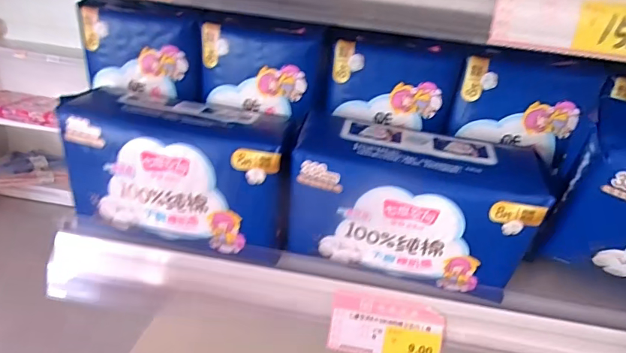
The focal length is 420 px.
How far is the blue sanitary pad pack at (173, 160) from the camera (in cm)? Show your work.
Opposite edges: (64, 154), (280, 188)
True size ≈ 14.0 cm
Size in the image = √((280 − 64)² + (188 − 154)²) = 219 px
Depth = focal length × true size / size in the image = 420 × 14.0 / 219 = 26.8 cm
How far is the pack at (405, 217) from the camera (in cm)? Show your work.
Opposite edges: (290, 168), (539, 229)
True size ≈ 15.5 cm
Size in the image = √((539 − 290)² + (229 − 168)²) = 256 px
Depth = focal length × true size / size in the image = 420 × 15.5 / 256 = 25.4 cm
